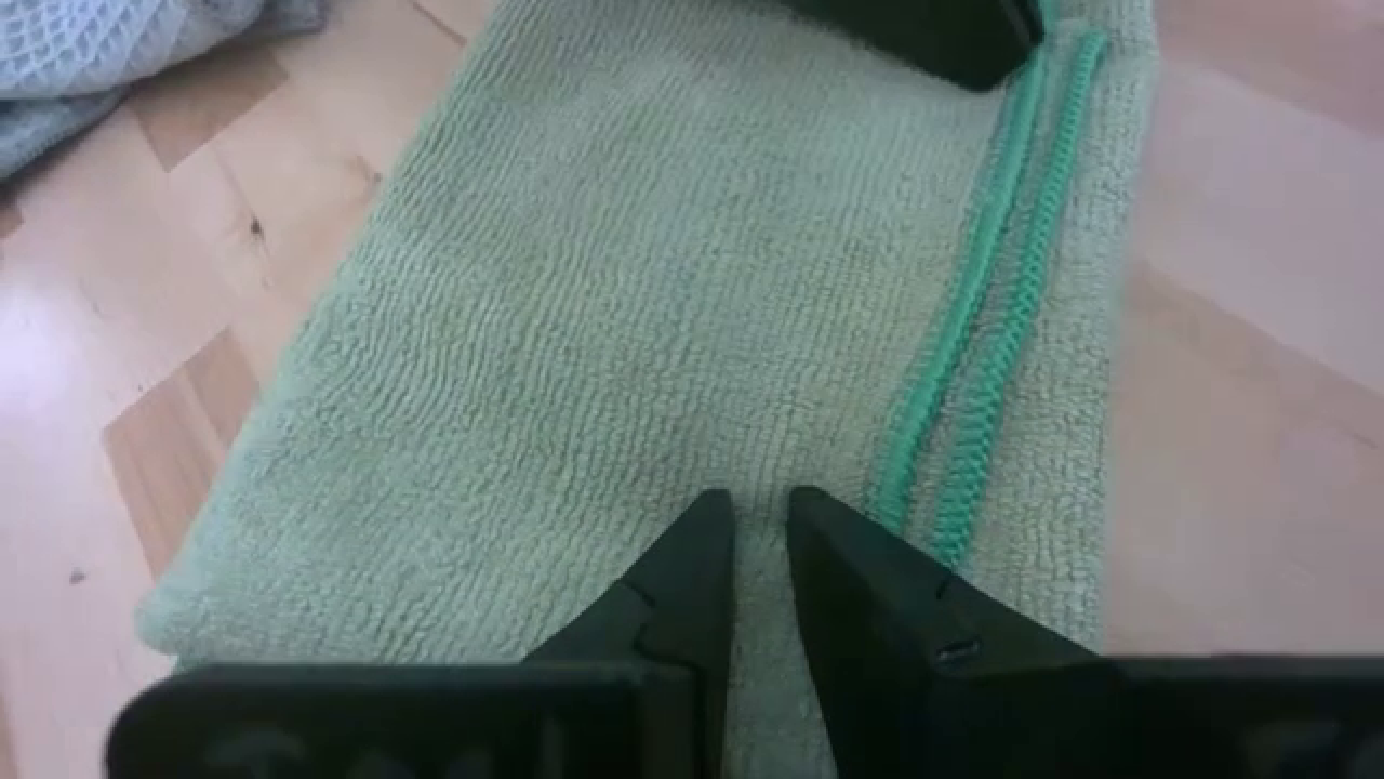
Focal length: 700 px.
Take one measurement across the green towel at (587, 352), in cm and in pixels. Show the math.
Real size ≈ 13.9 cm
Edges: (305, 325), (1103, 404)
Apparent size = √((1103 − 305)² + (404 − 325)²) = 802 px
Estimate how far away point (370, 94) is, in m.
0.178
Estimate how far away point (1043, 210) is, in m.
0.127
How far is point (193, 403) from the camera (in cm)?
14.8
